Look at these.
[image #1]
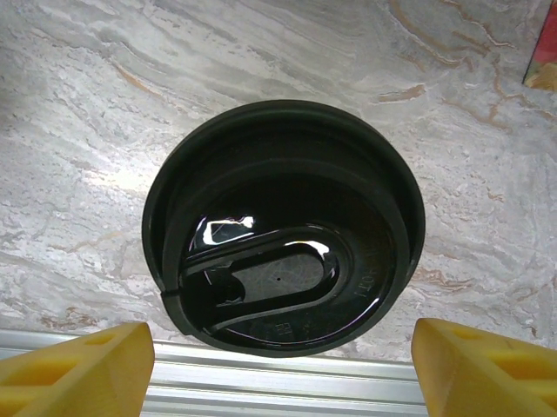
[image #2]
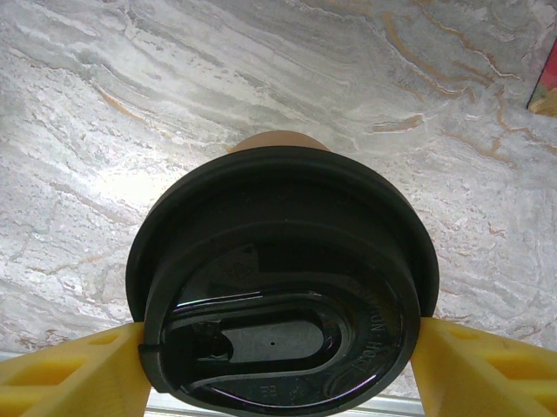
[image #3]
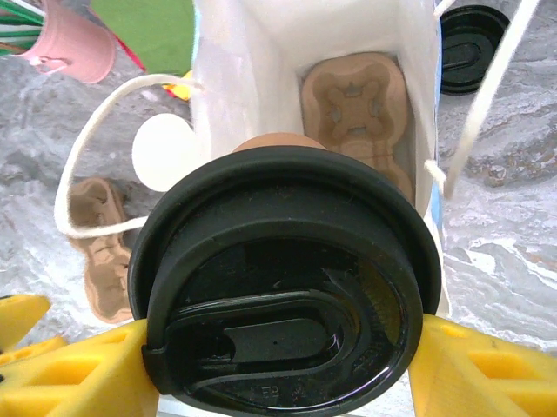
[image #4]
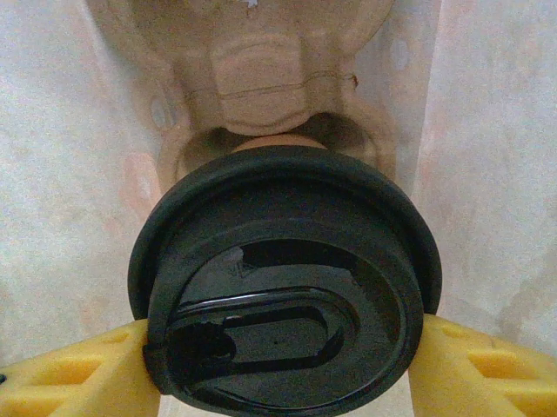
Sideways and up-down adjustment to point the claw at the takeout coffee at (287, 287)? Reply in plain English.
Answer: I'd say 0.001 m to the right and 0.021 m up.
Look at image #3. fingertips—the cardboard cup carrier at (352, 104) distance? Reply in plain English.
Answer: My estimate: 0.329 m.
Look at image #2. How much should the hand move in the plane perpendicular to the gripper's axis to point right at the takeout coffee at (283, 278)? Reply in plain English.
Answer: It needs 0.000 m to the left and 0.025 m up.
